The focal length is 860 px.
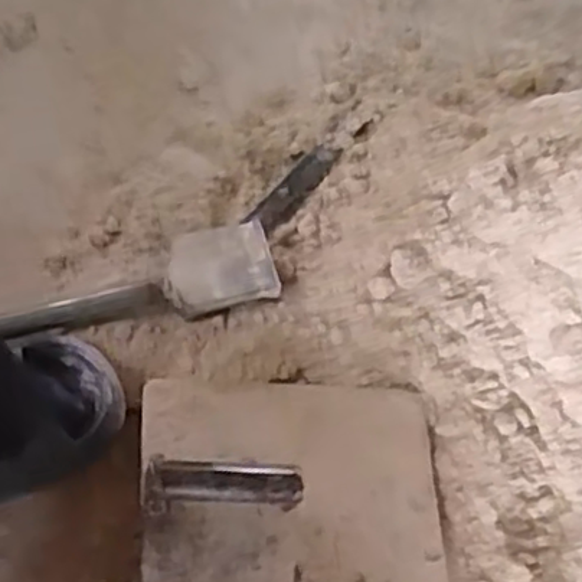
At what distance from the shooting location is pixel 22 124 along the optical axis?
69.7cm

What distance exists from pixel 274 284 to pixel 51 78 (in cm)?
27.9

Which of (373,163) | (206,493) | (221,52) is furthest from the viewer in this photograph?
(221,52)

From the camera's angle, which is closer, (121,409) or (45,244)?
(121,409)

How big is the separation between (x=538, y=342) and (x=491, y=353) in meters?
0.031

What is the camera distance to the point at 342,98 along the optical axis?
2.413 ft

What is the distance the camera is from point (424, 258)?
63.5 centimetres

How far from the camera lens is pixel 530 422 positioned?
64.8 centimetres

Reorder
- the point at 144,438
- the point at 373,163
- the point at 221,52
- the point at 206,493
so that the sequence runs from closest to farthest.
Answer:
the point at 206,493
the point at 144,438
the point at 373,163
the point at 221,52

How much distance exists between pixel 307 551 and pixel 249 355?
0.455 ft

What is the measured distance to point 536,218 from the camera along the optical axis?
24.27 inches

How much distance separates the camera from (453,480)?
0.644 m

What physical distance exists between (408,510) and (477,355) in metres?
0.122

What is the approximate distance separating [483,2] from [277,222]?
0.982 ft

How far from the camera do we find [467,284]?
64.3 cm

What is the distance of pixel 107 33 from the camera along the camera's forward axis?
0.749m

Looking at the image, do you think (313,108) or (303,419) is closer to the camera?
(303,419)

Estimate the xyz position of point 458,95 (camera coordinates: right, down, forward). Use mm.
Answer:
(139, -167, 760)

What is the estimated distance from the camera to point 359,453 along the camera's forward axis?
0.639 metres

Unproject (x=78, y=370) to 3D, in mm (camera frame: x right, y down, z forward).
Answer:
(-156, 59, 613)

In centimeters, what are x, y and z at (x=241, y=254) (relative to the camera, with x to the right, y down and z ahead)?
(-3.7, -2.7, 62.3)

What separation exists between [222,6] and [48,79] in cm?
17.7
